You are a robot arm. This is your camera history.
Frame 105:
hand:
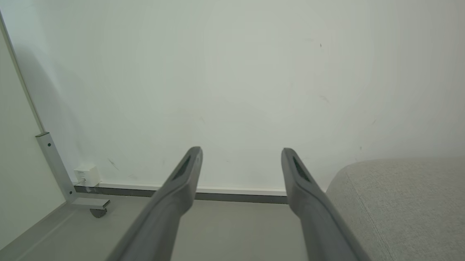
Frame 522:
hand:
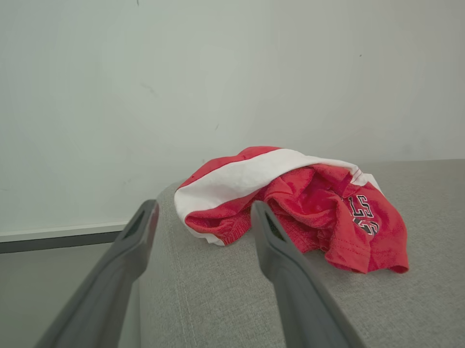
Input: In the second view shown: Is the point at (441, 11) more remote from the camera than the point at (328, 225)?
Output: Yes
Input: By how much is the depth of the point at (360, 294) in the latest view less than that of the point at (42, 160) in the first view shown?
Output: 22.8 inches
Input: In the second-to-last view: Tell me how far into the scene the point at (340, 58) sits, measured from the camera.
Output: 23.0 inches
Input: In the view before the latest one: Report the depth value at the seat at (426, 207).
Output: 10.7 inches
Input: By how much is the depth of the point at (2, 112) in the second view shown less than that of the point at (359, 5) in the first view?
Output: 4.0 inches
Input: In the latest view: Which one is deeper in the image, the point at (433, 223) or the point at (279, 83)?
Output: The point at (279, 83)
